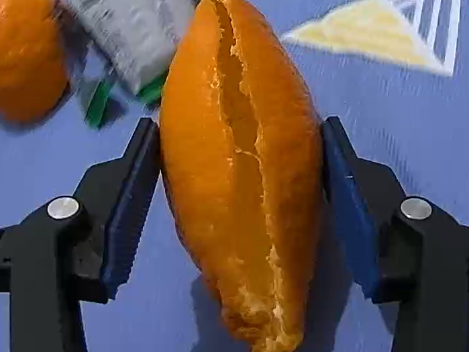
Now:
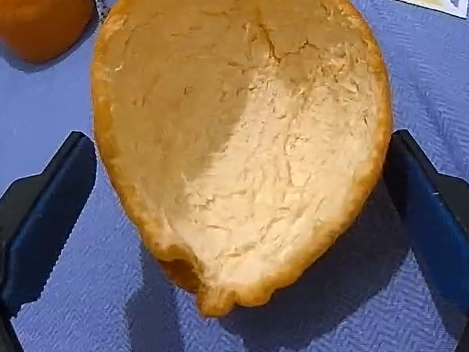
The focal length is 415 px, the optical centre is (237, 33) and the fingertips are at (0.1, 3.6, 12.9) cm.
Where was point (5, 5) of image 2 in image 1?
out of view
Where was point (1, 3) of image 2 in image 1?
out of view
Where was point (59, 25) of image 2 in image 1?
[39, 90]
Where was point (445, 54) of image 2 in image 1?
[429, 123]
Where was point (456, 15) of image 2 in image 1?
[442, 74]
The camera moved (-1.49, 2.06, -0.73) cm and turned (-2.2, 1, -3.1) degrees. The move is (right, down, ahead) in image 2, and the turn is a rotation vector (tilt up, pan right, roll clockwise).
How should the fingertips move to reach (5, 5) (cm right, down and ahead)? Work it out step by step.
Same point in image 1: out of view, so can't triangulate
Depth by eye ≈ 20.0 cm
Right of the camera ≈ -12.6 cm
Down from the camera ≈ -1.5 cm
From the fingertips = (right, down, depth) − fingertips = (-12.6, -1.5, 20.0) − (0.1, 3.6, 12.9) = (-12.7, -5.1, 7.1) cm
Between the fingers? no
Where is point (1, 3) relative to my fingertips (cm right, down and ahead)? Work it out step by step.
Same point in image 1: out of view, so can't triangulate
Depth by eye ≈ 20.1 cm
Right of the camera ≈ -13.0 cm
Down from the camera ≈ -1.7 cm
From the fingertips = (right, down, depth) − fingertips = (-13.0, -1.7, 20.1) − (0.1, 3.6, 12.9) = (-13.1, -5.3, 7.2) cm
Between the fingers? no
